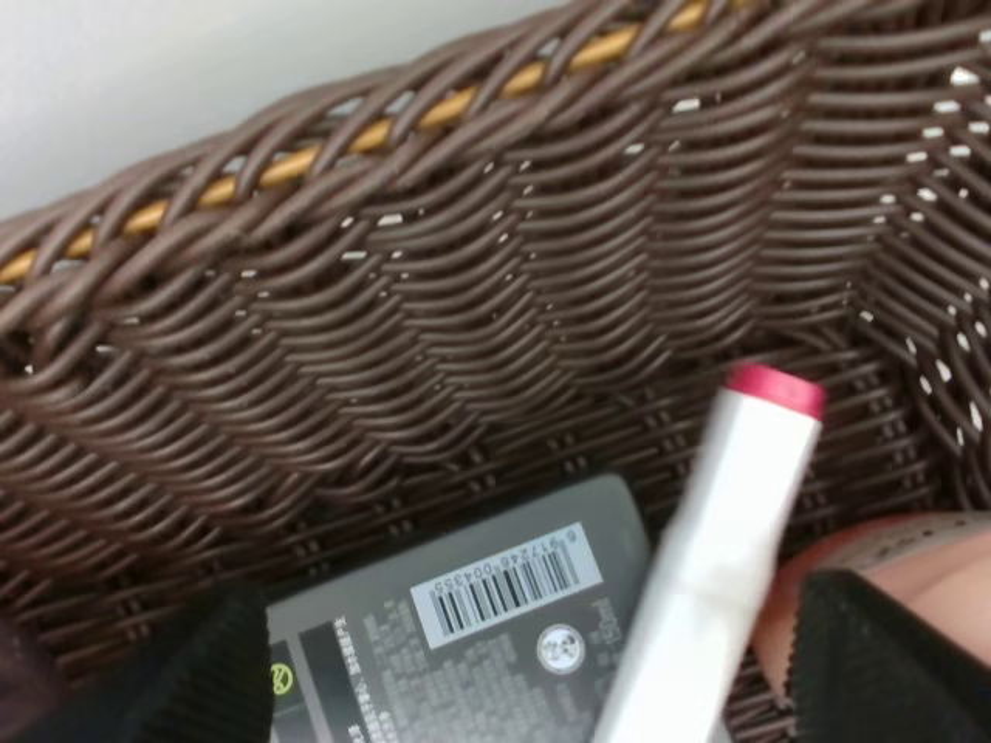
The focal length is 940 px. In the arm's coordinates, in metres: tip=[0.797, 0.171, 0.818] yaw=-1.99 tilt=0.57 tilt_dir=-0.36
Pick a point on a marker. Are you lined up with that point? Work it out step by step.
Marker: pixel (705, 575)
Where the gripper would land: (532, 588)
Offset right in the picture ≈ 0.028 m
Offset up in the picture ≈ 0.003 m
Picture right, in the arm's axes = (cos(yaw), sin(yaw)) = (cos(-1.99), sin(-1.99)) = (-0.407, -0.913)
Picture up, in the arm's axes = (-sin(yaw), cos(yaw)) = (0.913, -0.407)
Move = offset right × picture right + offset up × picture up = 0.028 × (-0.407, -0.913) + 0.003 × (0.913, -0.407) = (-0.009, -0.027) m
Goal = tip + move = (0.797, 0.171) + (-0.009, -0.027) = (0.788, 0.144) m
Length of the move = √((-0.009)² + (-0.027)²) = 0.028 m
Lined up (within 0.02 m)? 0.028 ≥ 0.02, so no
